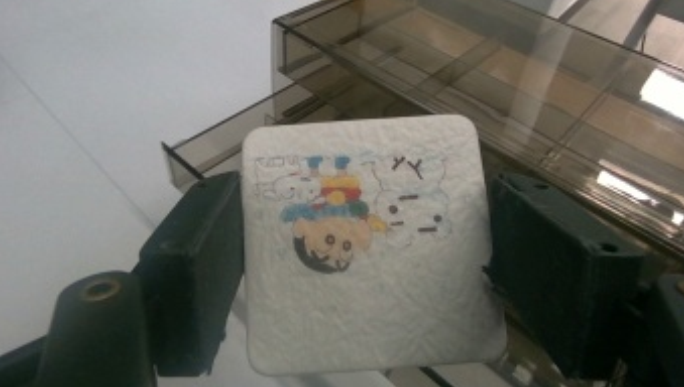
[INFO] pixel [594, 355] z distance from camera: 7 cm.
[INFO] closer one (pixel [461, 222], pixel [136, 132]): Pixel [461, 222].
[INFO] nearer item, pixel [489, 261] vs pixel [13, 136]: Pixel [489, 261].
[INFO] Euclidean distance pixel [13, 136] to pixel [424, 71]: 29 cm.
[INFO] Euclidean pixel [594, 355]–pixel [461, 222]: 3 cm.
